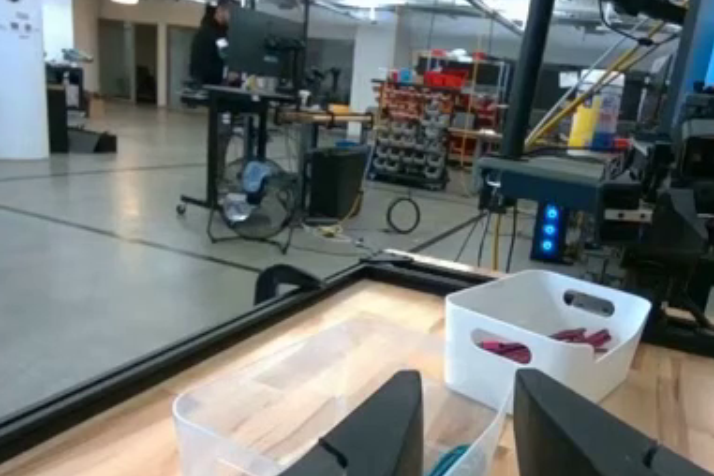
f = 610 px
planar gripper move to the white plastic bin @ (255, 415)	left by 12 centimeters and down by 16 centimeters
the white plastic bin @ (255, 415) forward offset from the fingertips along the gripper's pointing direction	25 centimeters
